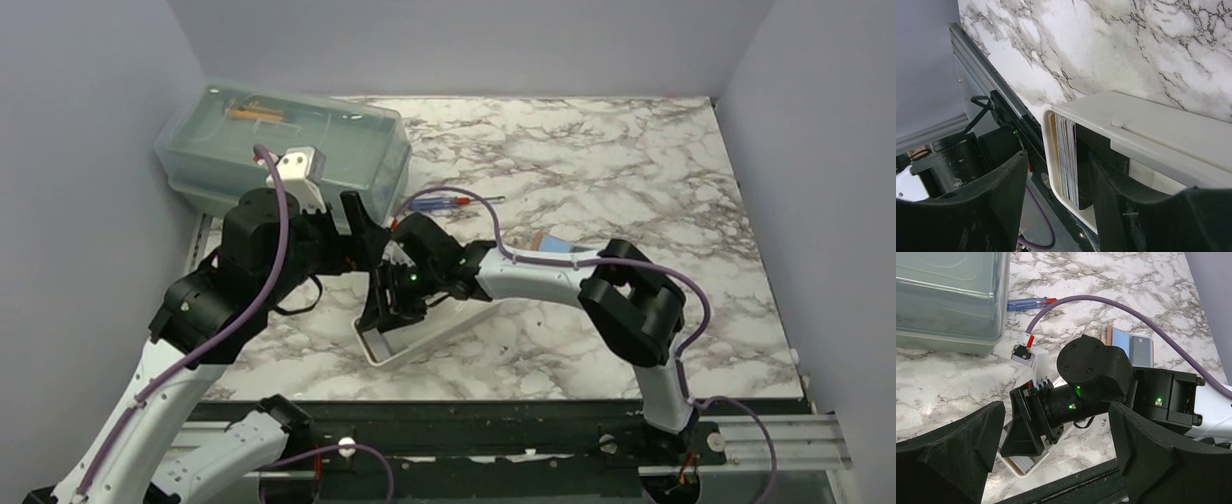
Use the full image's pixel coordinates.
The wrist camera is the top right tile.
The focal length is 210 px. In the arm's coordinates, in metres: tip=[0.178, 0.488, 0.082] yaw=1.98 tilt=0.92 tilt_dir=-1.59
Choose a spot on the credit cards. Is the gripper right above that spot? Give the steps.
Credit cards: pixel (1066, 157)
Going straight down, the gripper lands at: (1066, 150)
Offset right in the image ~ 0.000 m
Offset up in the image ~ -0.009 m
Image right, in the arm's axes = (cos(yaw), sin(yaw)) = (cos(1.98), sin(1.98)) = (-0.398, 0.917)
Image up, in the arm's axes = (-sin(yaw), cos(yaw)) = (-0.917, -0.398)
Move = offset right * image right + offset up * image up = 0.000 * (-0.398, 0.917) + (-0.009) * (-0.917, -0.398) = (0.008, 0.004) m
Goal = tip + move = (0.178, 0.488) + (0.008, 0.004) = (0.186, 0.492) m
Distance to move = sqrt(0.008**2 + 0.004**2) = 0.009 m
Lined up (within 0.02 m)? 0.009 < 0.02, so yes
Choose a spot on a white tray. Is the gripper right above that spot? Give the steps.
White tray: pixel (1148, 131)
Going straight down, the gripper lands at: (1066, 150)
Offset right in the image ~ 0.052 m
Offset up in the image ~ 0.035 m
Image right, in the arm's axes = (cos(yaw), sin(yaw)) = (cos(1.98), sin(1.98)) = (-0.398, 0.917)
Image up, in the arm's axes = (-sin(yaw), cos(yaw)) = (-0.917, -0.398)
Move = offset right * image right + offset up * image up = 0.052 * (-0.398, 0.917) + 0.035 * (-0.917, -0.398) = (-0.053, 0.034) m
Goal = tip + move = (0.178, 0.488) + (-0.053, 0.034) = (0.125, 0.522) m
Distance to move = sqrt((-0.053)**2 + 0.034**2) = 0.063 m
Lined up (within 0.02 m)? 0.063 >= 0.02, so no
